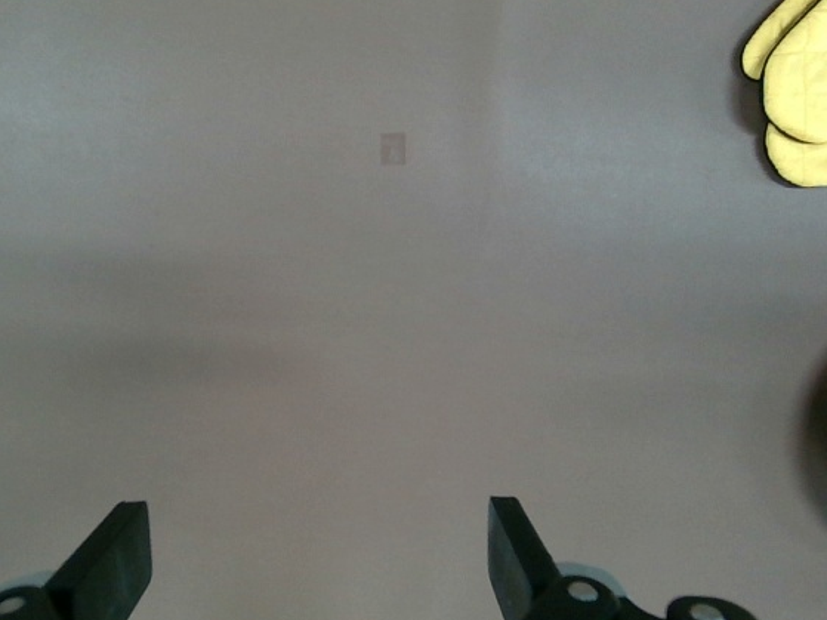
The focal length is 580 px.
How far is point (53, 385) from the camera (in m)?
0.58
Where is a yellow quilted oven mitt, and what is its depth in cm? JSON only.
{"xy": [799, 162], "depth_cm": 52.1}
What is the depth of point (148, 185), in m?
0.55
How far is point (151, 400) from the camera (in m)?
0.58
